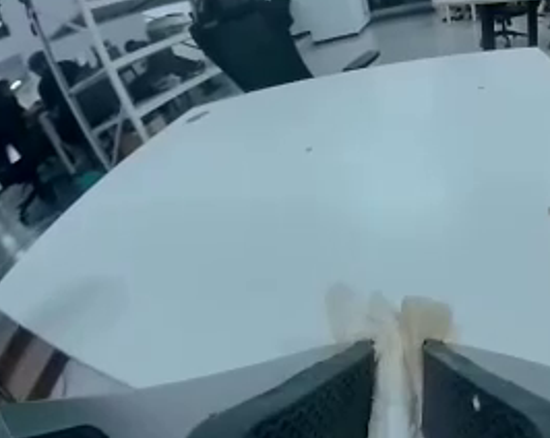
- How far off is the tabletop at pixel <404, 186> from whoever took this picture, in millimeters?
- 230 millimeters
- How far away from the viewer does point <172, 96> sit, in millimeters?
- 2504 millimeters
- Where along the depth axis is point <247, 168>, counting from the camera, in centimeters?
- 37.6 centimeters
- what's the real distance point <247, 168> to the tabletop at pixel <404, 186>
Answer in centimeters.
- 20.0 centimeters
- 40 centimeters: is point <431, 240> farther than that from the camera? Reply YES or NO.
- NO
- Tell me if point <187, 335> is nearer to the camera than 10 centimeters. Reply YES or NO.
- NO
